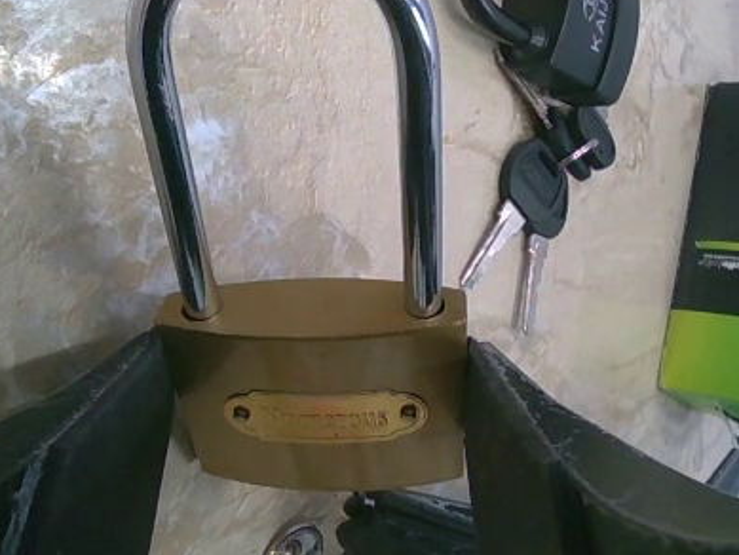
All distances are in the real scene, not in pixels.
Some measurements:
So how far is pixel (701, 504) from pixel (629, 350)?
0.309 m
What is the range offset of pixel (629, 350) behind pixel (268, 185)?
0.195 m
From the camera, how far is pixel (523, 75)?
0.250 m
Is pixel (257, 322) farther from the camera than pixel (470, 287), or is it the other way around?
pixel (470, 287)
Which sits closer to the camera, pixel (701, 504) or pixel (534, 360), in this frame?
pixel (701, 504)
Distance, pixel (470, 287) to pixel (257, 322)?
0.121 m
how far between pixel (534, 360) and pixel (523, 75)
0.109 m
